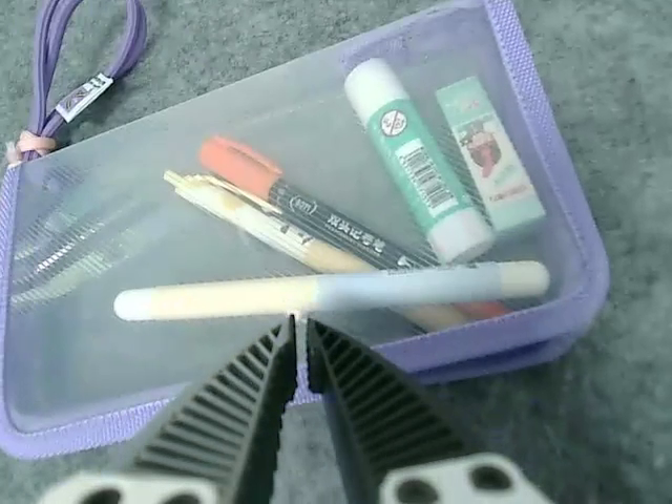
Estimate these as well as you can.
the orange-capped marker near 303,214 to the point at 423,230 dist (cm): 4.7
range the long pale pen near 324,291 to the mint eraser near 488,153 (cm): 7.7
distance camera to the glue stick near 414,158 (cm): 16.7
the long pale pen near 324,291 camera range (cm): 14.5
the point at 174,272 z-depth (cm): 19.0
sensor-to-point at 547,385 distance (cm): 14.5
